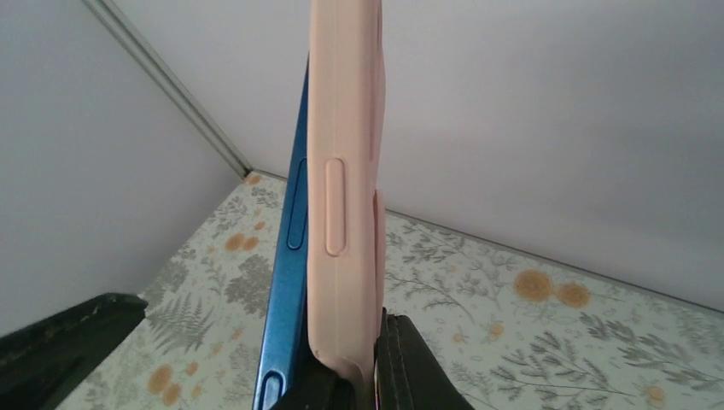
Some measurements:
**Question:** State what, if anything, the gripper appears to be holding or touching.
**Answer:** The gripper seems to be holding or touching a pale pink case, though the contact is hard to see clearly.

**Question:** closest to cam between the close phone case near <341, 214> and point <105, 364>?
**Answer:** close phone case near <341, 214>

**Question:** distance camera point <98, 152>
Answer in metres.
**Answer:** 0.626

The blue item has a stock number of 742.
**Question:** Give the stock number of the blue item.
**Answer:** The blue item's stock number is 742.

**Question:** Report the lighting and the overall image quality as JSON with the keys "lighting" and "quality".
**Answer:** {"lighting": "dim and soft", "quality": "slightly grainy"}

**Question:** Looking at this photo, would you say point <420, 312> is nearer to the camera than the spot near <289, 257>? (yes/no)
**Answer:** No

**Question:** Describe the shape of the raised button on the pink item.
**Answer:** It is a long, narrow bar with rounded ends.

